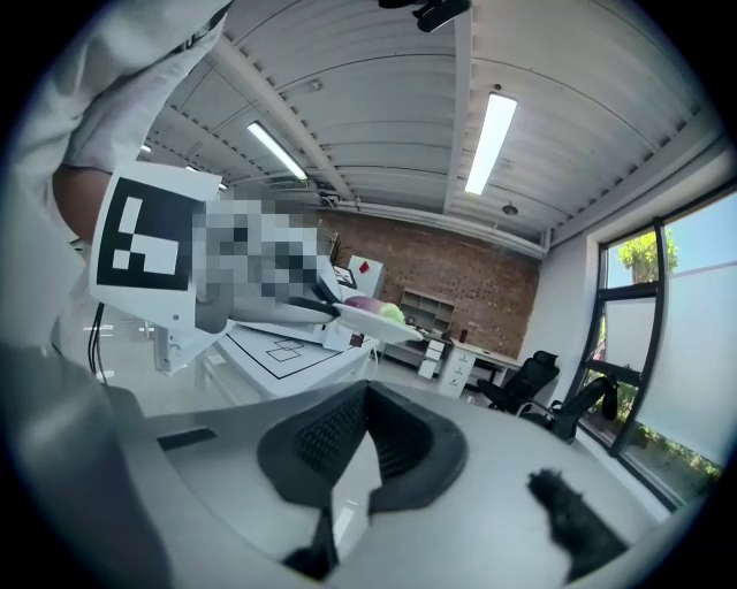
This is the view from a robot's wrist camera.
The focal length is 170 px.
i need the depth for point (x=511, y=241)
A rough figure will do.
It's about 85 in away.
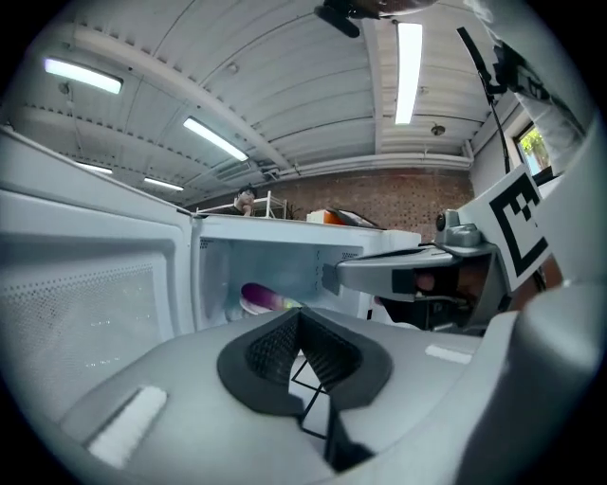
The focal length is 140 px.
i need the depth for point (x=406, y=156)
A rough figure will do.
It's about 72 in away.
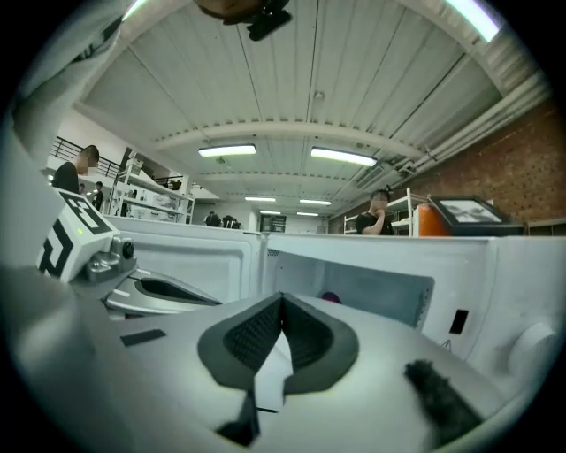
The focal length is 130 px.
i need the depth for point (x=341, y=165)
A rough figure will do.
It's about 114 in away.
